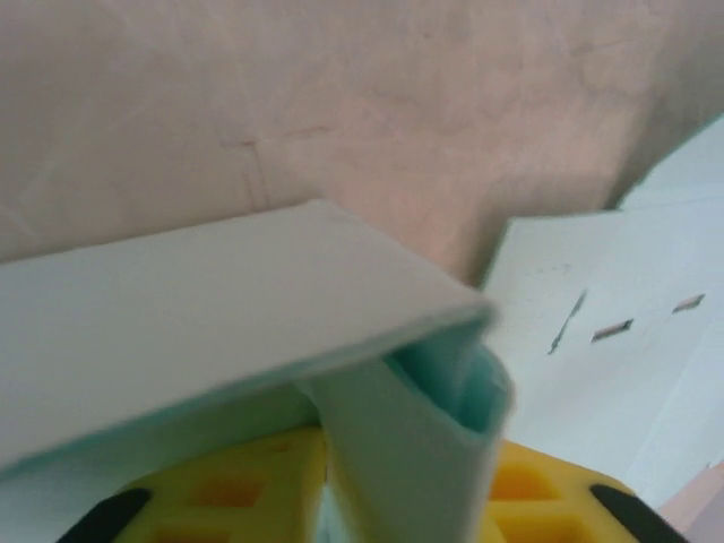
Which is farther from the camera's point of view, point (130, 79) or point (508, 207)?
point (508, 207)

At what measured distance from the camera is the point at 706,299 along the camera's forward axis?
0.538 feet

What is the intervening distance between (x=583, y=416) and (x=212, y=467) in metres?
0.138

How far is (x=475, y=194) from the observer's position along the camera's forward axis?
8.2 centimetres

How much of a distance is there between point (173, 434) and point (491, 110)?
0.074 metres

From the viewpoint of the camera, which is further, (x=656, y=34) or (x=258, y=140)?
(x=656, y=34)

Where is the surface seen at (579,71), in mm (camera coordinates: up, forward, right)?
(37, 81, 41)

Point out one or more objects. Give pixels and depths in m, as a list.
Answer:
- flat panel (634,375): 0.163 m

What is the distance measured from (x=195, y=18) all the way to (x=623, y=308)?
134 millimetres

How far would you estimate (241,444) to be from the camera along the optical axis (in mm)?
78

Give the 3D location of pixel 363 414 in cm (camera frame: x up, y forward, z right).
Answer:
(-2.2, 6.8, 0.1)

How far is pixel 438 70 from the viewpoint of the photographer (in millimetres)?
66

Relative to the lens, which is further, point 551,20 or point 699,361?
point 699,361

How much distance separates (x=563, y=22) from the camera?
0.074 m

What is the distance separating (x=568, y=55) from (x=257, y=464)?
87 mm

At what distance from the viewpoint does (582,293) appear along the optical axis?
0.116m

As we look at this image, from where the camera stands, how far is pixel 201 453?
7.5 cm

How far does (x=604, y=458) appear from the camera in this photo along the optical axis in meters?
0.194
